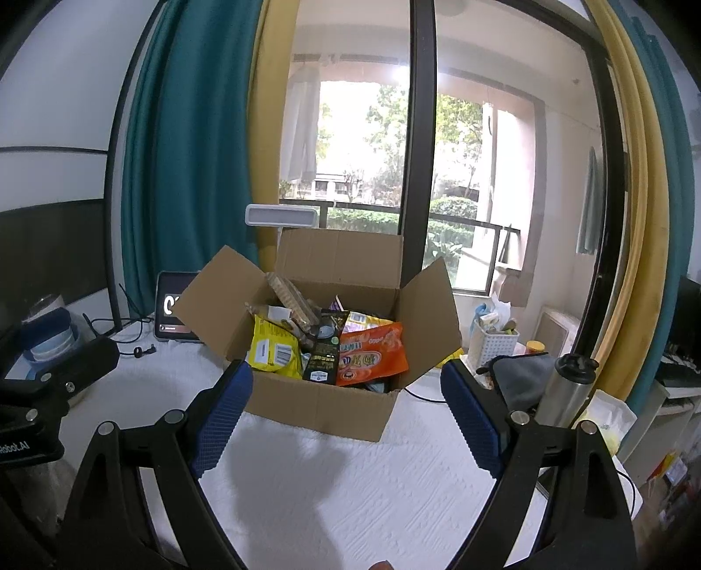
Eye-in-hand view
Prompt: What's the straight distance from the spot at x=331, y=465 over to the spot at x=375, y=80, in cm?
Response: Looks like 104.0cm.

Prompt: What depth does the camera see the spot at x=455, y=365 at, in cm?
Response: Depth: 10.2cm.

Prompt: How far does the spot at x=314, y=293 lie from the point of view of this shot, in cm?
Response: Roughly 56.4cm from the viewpoint.

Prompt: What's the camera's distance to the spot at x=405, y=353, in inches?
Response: About 15.2in.

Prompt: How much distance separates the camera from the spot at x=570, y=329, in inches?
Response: That's 61.6in.

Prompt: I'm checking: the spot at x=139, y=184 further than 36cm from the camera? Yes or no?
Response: Yes

